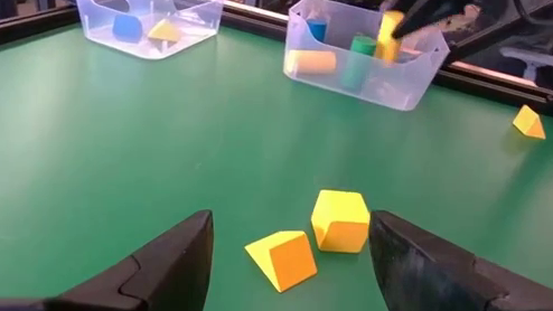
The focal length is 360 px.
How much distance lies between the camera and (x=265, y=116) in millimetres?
392

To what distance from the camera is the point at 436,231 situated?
0.952 feet

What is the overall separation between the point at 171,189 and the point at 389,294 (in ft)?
0.690

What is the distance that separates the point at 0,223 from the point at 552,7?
0.665 metres

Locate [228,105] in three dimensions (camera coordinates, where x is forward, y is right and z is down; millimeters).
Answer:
(399, -53, -54)

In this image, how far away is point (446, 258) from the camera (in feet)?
0.246

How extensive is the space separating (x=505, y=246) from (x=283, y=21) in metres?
0.501

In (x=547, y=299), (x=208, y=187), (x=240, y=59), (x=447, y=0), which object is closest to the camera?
(x=547, y=299)

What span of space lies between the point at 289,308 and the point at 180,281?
153mm

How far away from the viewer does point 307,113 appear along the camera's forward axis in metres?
0.417

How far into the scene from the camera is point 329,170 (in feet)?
1.089

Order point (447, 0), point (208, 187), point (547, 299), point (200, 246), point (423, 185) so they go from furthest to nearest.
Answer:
point (447, 0) > point (423, 185) > point (208, 187) > point (200, 246) > point (547, 299)

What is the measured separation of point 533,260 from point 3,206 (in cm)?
38.6

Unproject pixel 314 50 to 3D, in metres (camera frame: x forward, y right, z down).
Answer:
(0.459, 0.046, -0.130)

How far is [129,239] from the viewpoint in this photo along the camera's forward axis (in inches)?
8.94

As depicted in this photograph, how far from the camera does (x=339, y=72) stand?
0.462 meters

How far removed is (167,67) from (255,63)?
127 mm

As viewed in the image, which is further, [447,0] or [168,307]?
[447,0]

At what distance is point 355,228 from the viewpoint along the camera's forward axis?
23.8cm

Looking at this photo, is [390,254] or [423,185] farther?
[423,185]

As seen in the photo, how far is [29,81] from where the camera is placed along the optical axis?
1.202ft

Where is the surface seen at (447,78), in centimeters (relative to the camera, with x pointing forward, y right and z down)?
(57.1, 26.3, -11.8)

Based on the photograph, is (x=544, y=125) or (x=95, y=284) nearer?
(x=95, y=284)
